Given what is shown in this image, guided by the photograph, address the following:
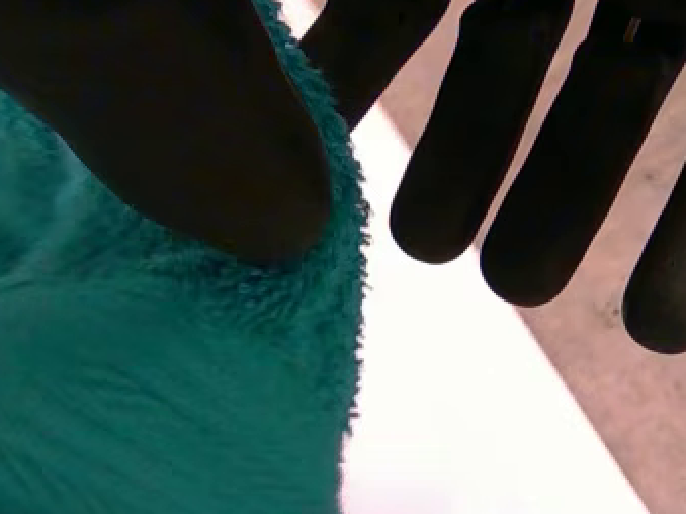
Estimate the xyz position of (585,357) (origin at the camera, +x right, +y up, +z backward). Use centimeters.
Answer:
(21.8, -9.0, -69.6)

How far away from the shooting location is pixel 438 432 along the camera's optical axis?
52.4 centimetres

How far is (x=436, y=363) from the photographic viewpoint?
1.897 feet

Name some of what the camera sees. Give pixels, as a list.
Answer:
- towel (49, 397)

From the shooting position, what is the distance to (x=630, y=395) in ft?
2.204

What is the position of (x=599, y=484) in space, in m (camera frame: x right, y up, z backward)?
(0.214, -0.189, -0.634)

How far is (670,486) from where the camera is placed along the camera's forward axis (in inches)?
25.70

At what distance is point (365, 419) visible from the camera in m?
0.482

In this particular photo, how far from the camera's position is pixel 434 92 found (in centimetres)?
77.9

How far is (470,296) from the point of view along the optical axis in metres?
0.687

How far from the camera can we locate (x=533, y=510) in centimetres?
54.3
